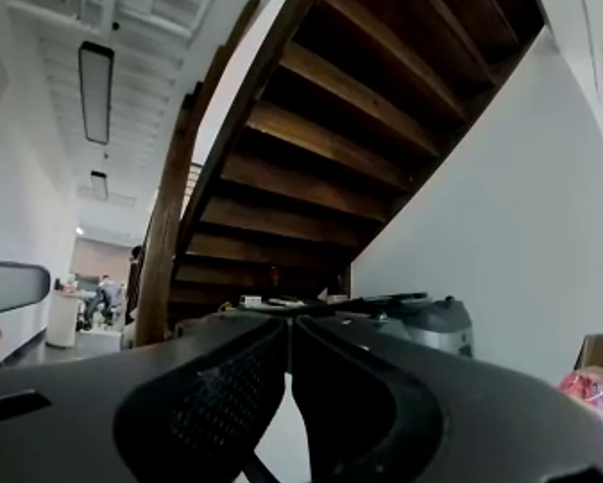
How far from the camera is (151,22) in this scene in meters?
1.034

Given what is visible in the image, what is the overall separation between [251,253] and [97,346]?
145.24 inches

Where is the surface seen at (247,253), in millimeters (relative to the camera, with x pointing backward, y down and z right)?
(-1810, 83, -356)

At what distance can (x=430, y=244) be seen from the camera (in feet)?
5.704

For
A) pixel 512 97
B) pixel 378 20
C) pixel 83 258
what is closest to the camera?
pixel 378 20

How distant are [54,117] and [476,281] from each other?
13.397ft

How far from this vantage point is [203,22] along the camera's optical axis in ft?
3.580

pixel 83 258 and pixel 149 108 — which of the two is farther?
pixel 83 258

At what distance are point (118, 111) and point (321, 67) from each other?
91.90 inches

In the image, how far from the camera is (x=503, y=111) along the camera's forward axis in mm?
1332

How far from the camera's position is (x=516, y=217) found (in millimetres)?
1332

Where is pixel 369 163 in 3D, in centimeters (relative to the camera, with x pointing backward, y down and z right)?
(-152.3, -44.7, 40.6)

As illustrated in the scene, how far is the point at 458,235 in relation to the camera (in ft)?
5.223

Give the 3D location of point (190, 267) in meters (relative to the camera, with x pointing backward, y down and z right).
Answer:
(-1.797, 0.196, -0.751)

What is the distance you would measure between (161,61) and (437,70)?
1976mm

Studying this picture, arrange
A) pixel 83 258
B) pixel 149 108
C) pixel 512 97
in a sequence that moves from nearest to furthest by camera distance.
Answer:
pixel 512 97
pixel 149 108
pixel 83 258

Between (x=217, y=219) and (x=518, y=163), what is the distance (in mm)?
1760

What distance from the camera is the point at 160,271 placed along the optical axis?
1525 millimetres

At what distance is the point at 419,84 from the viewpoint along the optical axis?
3.922 ft

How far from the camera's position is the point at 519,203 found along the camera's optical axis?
1.313 m

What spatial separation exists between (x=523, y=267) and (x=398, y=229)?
86.0 cm

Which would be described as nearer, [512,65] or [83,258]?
[512,65]

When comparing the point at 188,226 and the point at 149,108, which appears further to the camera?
the point at 149,108
